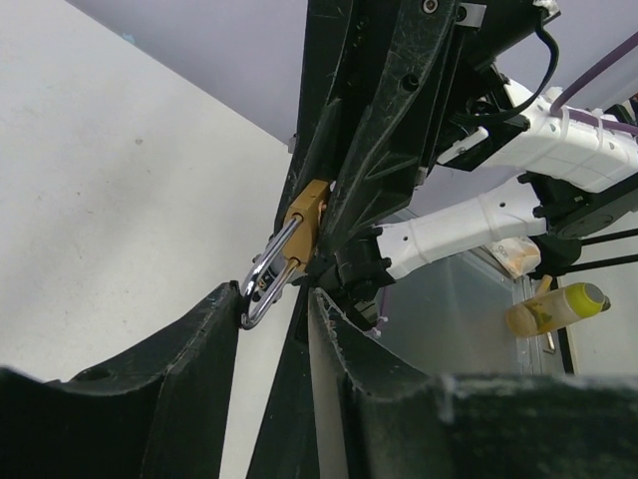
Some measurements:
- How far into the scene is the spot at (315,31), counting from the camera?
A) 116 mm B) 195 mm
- B
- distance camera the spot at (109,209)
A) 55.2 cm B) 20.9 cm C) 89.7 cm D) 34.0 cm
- A
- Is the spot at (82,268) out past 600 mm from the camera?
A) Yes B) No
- B
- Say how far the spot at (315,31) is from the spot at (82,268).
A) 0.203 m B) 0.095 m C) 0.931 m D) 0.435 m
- D
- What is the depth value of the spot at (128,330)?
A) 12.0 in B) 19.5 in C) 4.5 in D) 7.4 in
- B
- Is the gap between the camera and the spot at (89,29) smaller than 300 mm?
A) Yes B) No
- B
